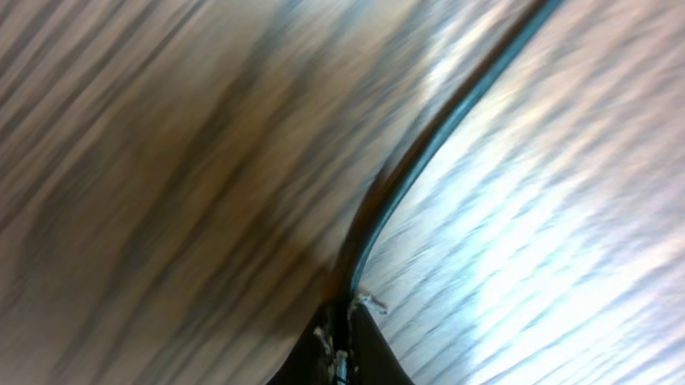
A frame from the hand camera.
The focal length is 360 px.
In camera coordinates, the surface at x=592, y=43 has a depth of 0.078 m.
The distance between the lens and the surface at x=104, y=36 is 0.071 m.
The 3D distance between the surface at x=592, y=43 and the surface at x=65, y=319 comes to 0.144 m.
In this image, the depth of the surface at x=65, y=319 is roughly 0.091 m.
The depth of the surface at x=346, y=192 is 0.085 m.
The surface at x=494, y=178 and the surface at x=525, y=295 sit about 0.038 m from each other.
